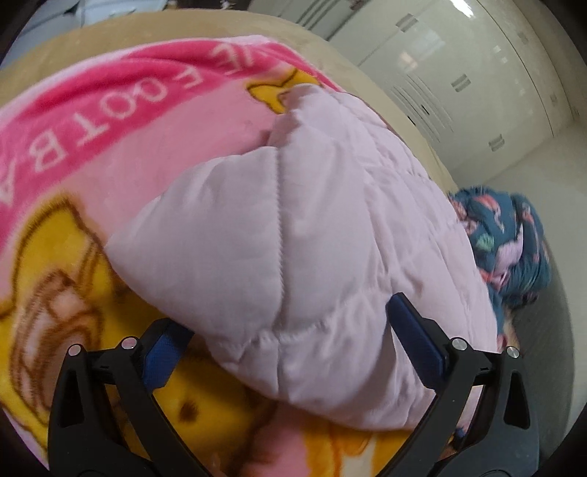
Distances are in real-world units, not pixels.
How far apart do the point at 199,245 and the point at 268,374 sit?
0.06 meters

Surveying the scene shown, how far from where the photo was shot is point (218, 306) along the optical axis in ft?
0.23

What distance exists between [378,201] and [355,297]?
63 mm

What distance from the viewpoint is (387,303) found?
0.10 m

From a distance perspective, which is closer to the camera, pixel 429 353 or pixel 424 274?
pixel 429 353

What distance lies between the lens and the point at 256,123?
0.23m

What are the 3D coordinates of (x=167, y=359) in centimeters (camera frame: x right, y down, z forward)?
(-5.0, 5.0, 7.0)

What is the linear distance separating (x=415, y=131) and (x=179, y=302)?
141.6 cm

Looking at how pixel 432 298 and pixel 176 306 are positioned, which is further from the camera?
pixel 432 298

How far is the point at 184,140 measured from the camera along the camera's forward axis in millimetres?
165

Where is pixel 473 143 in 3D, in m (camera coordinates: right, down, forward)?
(2.023, -1.005, 1.778)

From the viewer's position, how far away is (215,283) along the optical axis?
7.0 cm

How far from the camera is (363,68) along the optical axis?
1751 millimetres

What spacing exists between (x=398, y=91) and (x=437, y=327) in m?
2.49

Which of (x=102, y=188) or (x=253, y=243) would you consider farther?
(x=102, y=188)

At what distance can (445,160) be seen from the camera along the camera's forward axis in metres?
2.09

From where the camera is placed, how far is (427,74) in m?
1.52
